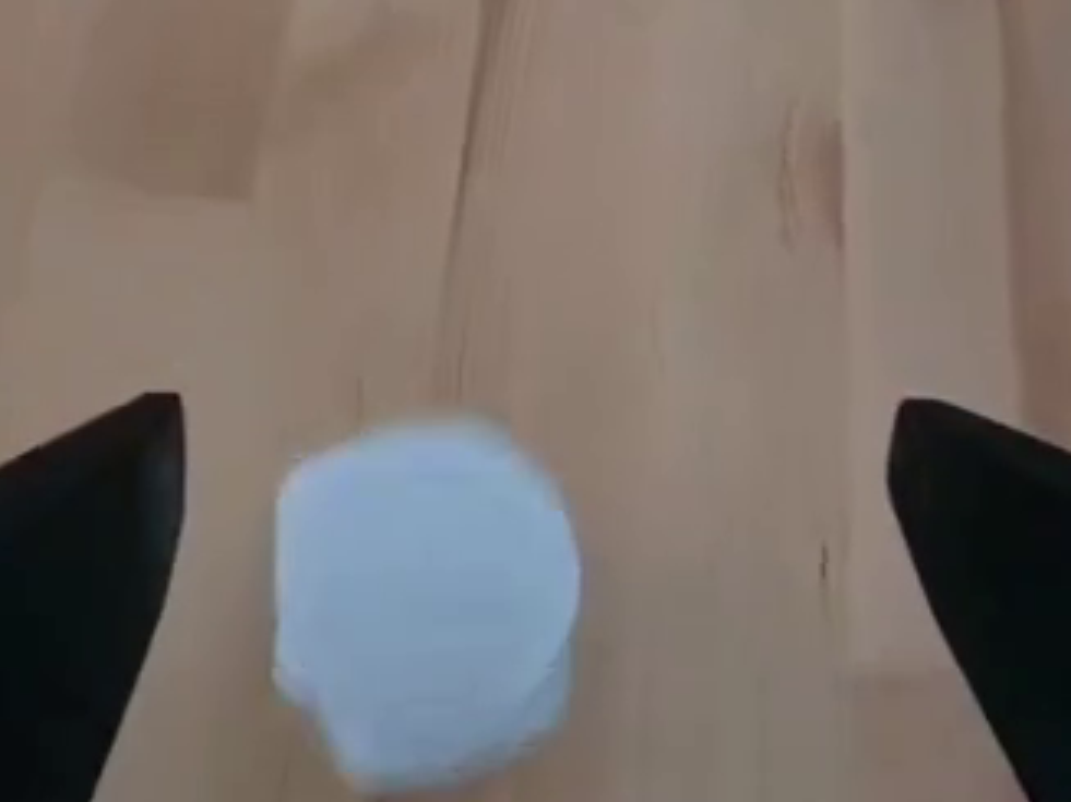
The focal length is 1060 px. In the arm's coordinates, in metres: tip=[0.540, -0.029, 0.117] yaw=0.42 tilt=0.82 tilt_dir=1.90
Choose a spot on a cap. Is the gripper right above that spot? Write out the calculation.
Cap: at (430, 649)
Where the gripper would land: (523, 525)
Gap right in the picture ≈ -0.011 m
Gap up in the picture ≈ -0.015 m
Picture right, in the arm's axes = (cos(yaw), sin(yaw)) = (cos(0.42), sin(0.42)) = (0.913, 0.408)
Picture up, in the arm's axes = (-sin(yaw), cos(yaw)) = (-0.408, 0.913)
Move = gap right × picture right + gap up × picture up = -0.011 × (0.913, 0.408) + (-0.015) × (-0.408, 0.913) = (-0.004, -0.018) m
New position = tip + move = (0.540, -0.029) + (-0.004, -0.018) = (0.536, -0.047) m
Distance to move = √((-0.004)² + (-0.018)²) = 0.018 m
Lined up (within 0.02 m)? 0.018 < 0.02, so yes
